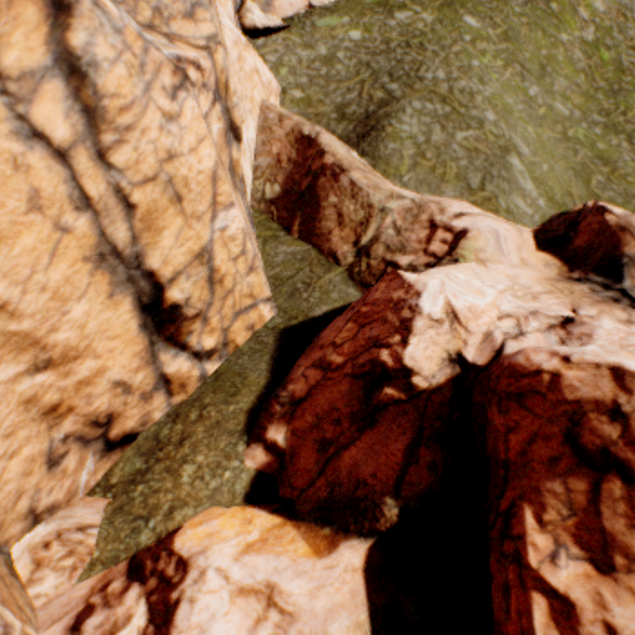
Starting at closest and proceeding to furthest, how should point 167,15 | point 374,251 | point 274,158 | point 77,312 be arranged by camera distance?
point 77,312 < point 167,15 < point 374,251 < point 274,158

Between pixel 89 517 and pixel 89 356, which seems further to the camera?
pixel 89 517

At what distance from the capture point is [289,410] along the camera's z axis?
1625 cm

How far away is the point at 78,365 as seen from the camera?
13898 millimetres

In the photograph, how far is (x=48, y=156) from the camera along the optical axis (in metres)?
11.5

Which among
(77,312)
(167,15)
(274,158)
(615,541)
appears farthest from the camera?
(274,158)

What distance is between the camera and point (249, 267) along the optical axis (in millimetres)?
18467

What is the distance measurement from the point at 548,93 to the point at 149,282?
26063mm

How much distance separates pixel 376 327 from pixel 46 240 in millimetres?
8198

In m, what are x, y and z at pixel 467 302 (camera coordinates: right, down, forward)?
(4.26, -0.44, 15.99)

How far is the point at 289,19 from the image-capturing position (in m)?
32.5

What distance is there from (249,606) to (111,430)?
6.10 m

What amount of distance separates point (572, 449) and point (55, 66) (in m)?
12.2

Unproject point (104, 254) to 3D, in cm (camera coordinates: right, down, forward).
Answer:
(-458, -137, 1329)

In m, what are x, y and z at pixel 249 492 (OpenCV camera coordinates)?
(-1.70, 4.56, 15.44)

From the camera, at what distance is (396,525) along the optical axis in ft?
43.4

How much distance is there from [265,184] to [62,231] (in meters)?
13.3

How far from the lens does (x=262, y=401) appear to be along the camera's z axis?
17356 mm

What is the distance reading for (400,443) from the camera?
13.8 m

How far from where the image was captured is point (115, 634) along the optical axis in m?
12.1

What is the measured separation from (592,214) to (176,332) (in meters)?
15.6

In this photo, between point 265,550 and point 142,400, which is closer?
point 265,550

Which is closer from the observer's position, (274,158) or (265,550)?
(265,550)
